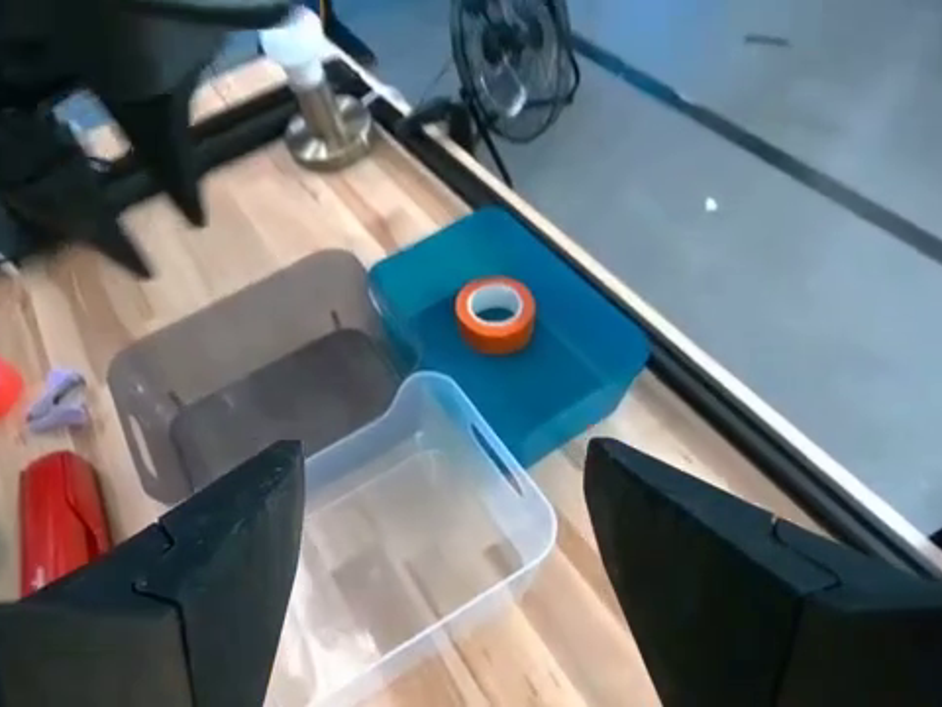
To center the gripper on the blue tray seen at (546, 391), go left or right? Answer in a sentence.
Horizontally, the blue tray seen at (546, 391) is offset from the gripper to the right.
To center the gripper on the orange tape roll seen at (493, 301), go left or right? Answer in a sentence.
Horizontally, the orange tape roll seen at (493, 301) is offset from the gripper to the right.
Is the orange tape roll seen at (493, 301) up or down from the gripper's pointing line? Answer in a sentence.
For pointing at the orange tape roll seen at (493, 301), the required vertical shift in the end effector's frame is down.
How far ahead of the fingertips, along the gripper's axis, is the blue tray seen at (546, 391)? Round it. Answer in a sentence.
To be level with the blue tray seen at (546, 391), the gripper must still advance 13 in.
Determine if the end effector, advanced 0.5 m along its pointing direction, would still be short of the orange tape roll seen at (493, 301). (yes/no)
no
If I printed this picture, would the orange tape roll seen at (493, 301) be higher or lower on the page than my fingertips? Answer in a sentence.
The orange tape roll seen at (493, 301) is higher in the picture.
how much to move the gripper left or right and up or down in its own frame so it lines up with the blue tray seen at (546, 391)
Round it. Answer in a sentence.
Aligning the claw with the blue tray seen at (546, 391) in the end effector's frame takes 4 in right and 5 in down.
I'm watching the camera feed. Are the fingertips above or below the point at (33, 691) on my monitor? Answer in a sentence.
In the photo, the fingertips are above the point at (33, 691).
